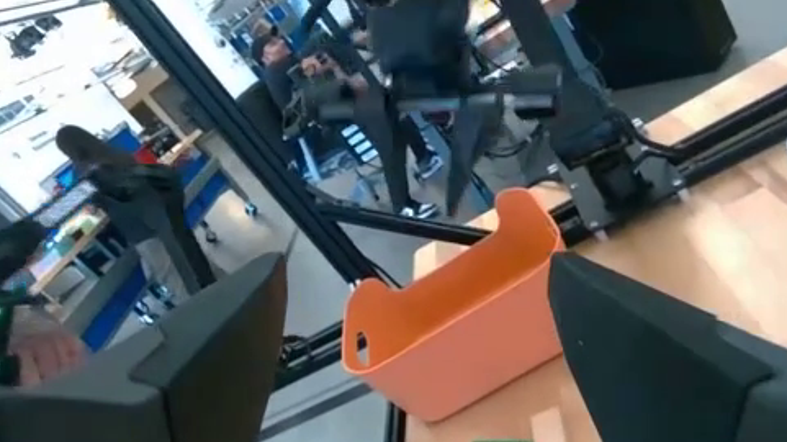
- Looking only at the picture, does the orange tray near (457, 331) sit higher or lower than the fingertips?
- lower
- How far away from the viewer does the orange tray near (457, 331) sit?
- 0.517m
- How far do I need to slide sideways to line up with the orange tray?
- 0.067m right
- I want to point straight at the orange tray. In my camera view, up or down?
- down
